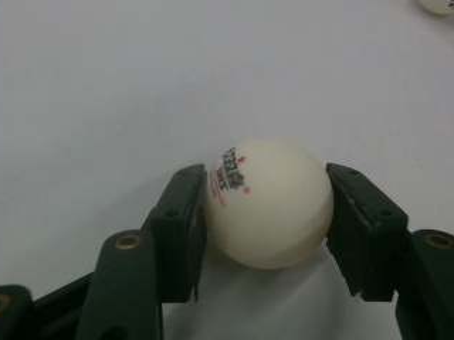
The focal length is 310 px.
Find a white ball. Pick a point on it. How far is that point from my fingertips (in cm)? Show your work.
Where the fingertips would meet: at (262, 190), depth ≈ 11.4 cm
White ball: at (267, 191), depth ≈ 7.4 cm
Forward = object depth - fingertip depth = 7.4 - 11.4 = -4.0 cm
Right of the fingertips ≈ -0.2 cm
Down from the fingertips ≈ -0.2 cm
Distance = √(forward² + right² + down²) = √((-4.0)² + (-0.2)² + (-0.2)²) = 4.0 cm
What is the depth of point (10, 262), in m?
0.098
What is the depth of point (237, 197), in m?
0.076
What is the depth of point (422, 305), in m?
0.062
